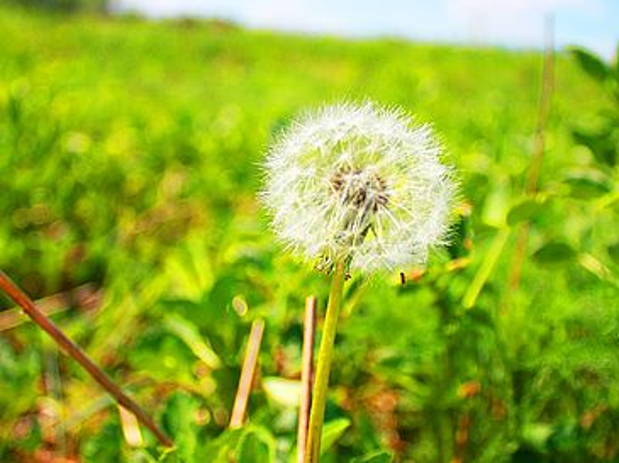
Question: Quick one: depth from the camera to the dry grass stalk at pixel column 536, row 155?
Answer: 51.3 centimetres

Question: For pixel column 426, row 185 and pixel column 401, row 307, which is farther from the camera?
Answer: pixel column 401, row 307

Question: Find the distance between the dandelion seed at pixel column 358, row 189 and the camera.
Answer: 29.9 centimetres

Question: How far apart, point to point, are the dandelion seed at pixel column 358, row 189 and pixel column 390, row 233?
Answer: 1.2 centimetres

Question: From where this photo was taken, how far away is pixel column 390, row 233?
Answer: 30.1 centimetres

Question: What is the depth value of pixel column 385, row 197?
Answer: 30.3 centimetres

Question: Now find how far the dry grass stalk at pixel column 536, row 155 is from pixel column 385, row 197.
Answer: 21.8 centimetres

